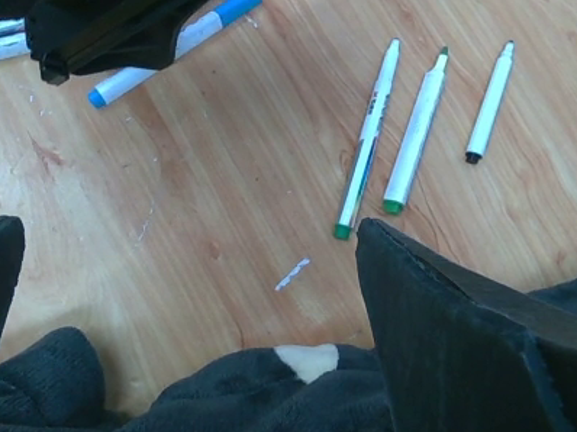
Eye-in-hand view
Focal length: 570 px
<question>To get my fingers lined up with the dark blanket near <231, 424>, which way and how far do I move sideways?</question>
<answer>Right: 1.5 centimetres.</answer>
